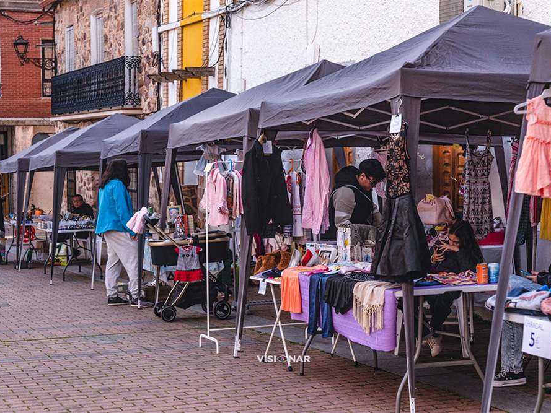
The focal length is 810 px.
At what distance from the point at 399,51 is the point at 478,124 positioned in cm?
203

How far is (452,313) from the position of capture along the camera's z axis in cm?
892

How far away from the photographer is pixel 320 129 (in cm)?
882

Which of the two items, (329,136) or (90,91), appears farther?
(90,91)

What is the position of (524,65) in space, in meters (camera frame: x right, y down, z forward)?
(1.92, -1.09, 6.26)

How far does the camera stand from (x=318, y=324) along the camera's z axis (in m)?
6.77

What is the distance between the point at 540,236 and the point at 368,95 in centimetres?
332

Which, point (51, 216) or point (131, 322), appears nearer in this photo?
point (131, 322)

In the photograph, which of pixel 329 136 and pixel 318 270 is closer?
pixel 318 270

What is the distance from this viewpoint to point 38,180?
99.4 feet

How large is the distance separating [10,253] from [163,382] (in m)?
14.4

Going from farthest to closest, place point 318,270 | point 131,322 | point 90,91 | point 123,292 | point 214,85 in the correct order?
point 90,91
point 214,85
point 123,292
point 131,322
point 318,270

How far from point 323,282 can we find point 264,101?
6.00 ft

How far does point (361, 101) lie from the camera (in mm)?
6045

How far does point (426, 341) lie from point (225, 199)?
243cm

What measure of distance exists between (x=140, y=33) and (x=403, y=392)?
51.9 ft

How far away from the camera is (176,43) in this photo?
713 inches

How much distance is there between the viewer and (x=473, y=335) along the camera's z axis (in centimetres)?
852

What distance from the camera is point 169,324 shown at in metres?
9.83

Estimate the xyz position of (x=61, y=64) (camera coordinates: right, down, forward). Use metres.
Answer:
(-6.96, -4.64, 26.57)

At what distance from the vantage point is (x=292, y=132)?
9.89 m

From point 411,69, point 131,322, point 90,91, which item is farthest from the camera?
point 90,91

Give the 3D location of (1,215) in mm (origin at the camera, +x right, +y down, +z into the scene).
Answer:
(-5780, 196, 17228)
